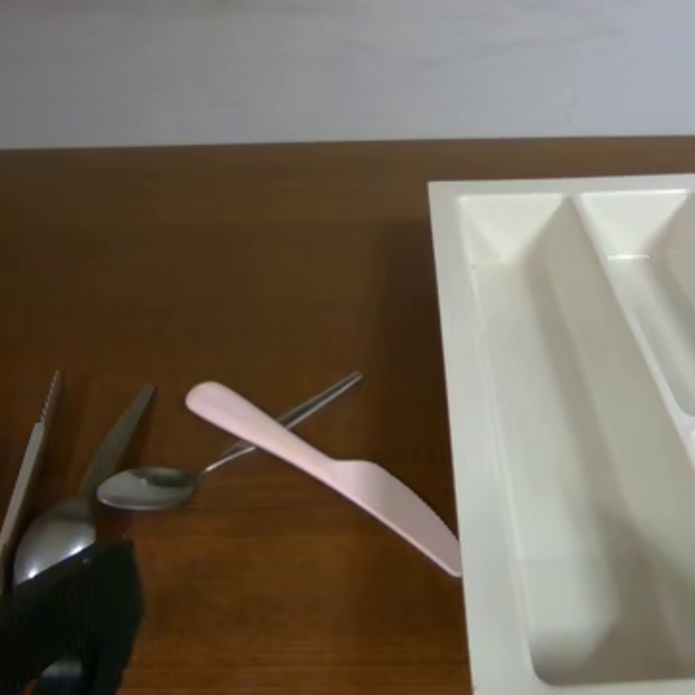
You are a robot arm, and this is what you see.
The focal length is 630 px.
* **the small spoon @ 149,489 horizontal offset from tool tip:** 130 mm left
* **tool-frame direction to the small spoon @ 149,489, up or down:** down
